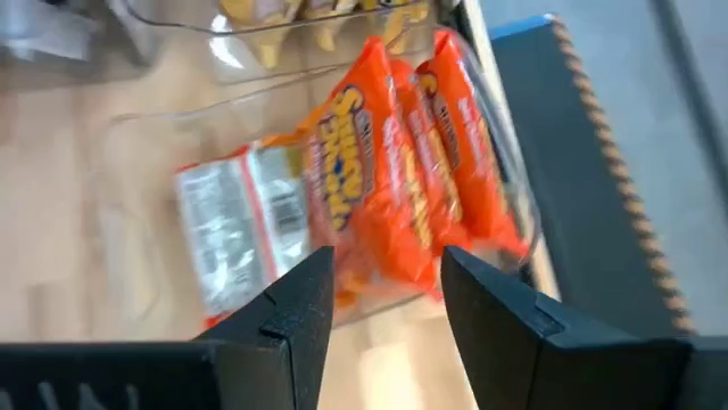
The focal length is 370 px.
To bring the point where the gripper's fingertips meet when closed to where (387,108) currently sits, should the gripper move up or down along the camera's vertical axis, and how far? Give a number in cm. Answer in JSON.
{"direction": "up", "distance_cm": 7.4}

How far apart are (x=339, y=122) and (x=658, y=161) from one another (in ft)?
4.828

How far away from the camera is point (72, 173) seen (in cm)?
32.7

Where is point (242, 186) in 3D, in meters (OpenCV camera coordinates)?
(-0.094, -0.015, 0.290)

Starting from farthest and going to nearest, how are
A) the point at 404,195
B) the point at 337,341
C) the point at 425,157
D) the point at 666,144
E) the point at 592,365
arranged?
the point at 666,144, the point at 337,341, the point at 425,157, the point at 404,195, the point at 592,365

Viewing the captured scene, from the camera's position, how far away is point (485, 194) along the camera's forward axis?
22.7 cm

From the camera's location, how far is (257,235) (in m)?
0.287

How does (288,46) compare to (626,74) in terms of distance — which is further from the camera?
(626,74)

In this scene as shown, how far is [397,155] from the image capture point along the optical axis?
206 millimetres

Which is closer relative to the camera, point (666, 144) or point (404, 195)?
point (404, 195)

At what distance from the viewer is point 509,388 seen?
7.1 cm

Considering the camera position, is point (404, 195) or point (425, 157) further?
point (425, 157)

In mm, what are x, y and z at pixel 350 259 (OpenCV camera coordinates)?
(-7, 33, 226)

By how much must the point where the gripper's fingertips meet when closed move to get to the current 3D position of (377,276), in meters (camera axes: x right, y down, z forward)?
(-0.002, 0.021, 0.099)

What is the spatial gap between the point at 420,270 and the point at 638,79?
156.7cm

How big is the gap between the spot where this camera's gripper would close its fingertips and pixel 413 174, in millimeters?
111

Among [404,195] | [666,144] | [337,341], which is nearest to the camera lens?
[404,195]

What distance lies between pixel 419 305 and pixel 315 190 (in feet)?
0.466

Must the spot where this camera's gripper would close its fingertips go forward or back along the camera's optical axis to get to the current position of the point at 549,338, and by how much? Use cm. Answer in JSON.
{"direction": "back", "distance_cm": 4.9}

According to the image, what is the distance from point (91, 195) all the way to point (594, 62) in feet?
5.129

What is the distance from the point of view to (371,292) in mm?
229

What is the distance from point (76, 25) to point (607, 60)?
1572 mm

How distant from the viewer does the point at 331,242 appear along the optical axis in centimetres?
24.5

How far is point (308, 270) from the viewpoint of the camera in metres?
0.086

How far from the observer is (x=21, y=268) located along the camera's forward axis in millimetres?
313

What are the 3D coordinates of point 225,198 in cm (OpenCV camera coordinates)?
(-10.7, -0.5, 28.9)

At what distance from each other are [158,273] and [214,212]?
86mm
